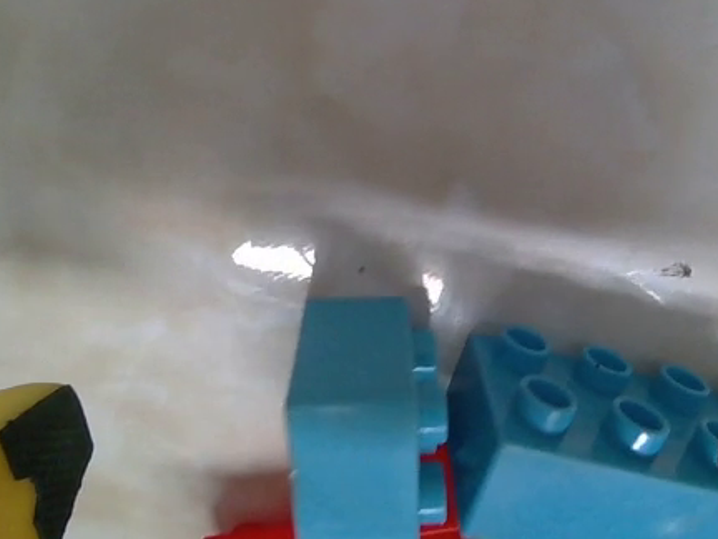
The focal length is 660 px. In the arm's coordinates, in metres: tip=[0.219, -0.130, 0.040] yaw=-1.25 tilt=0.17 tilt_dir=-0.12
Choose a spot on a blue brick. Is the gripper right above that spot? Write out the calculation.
Blue brick: at (364, 405)
Spot straight below the gripper: (401, 416)
Offset right in the picture ≈ -0.004 m
Offset up in the picture ≈ 0.003 m
Picture right, in the arm's axes = (cos(yaw), sin(yaw)) = (cos(-1.25), sin(-1.25)) = (0.315, -0.949)
Picture up, in the arm's axes = (-sin(yaw), cos(yaw)) = (0.949, 0.315)
Move = offset right * picture right + offset up * picture up = -0.004 * (0.315, -0.949) + 0.003 * (0.949, 0.315) = (0.002, 0.005) m
Target = tip + move = (0.219, -0.130) + (0.002, 0.005) = (0.221, -0.125) m
Length of the move = sqrt(0.002^2 + 0.005^2) = 0.005 m
Lined up (within 0.02 m)? 0.005 < 0.02, so yes
